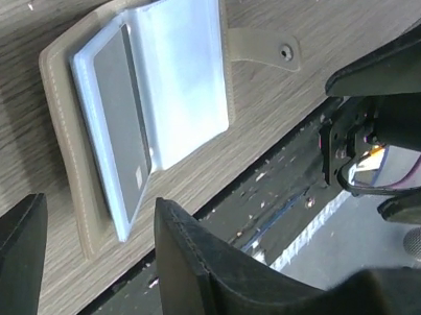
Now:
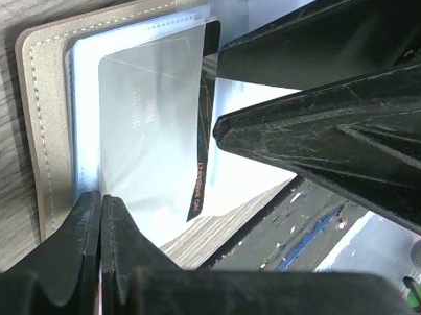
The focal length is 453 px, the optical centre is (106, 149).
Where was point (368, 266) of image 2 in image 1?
[354, 249]
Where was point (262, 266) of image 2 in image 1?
[240, 234]
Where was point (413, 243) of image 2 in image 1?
[403, 233]
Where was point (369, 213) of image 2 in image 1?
[341, 197]
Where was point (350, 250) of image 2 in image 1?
[328, 231]
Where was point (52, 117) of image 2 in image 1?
[60, 106]
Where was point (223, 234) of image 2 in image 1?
[196, 201]
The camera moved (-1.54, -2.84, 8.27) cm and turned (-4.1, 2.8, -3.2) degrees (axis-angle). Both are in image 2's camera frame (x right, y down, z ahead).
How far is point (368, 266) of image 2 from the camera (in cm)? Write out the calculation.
Match in image 1: (354, 249)
Lens distortion: small
With the camera's turn undone = (354, 249) rotated by (4.1, -2.8, 3.2) degrees = (318, 226)
Shift in x = 318 - 368 = -50 px
Pixels from centre = 318 - 106 = 212 px
Depth = (focal length × move right - pixels from centre × move ahead) / shift = (453 × (-1.54) - 212 × 8.27) / (-50) = (-697.62 - 1753.24) / (-50) = -2450.86 / (-50) = 49.0 cm
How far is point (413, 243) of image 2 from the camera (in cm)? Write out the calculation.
Match in image 1: (403, 233)
Lens distortion: small
With the camera's turn undone = (403, 233) rotated by (4.1, -2.8, 3.2) degrees = (365, 213)
Shift in x = 365 - 413 = -48 px
Pixels from centre = 365 - 106 = 259 px
Depth = (focal length × move right - pixels from centre × move ahead) / shift = (453 × (-1.54) - 259 × 8.27) / (-48) = (-697.62 - 2141.93) / (-48) = -2839.55 / (-48) = 59.2 cm
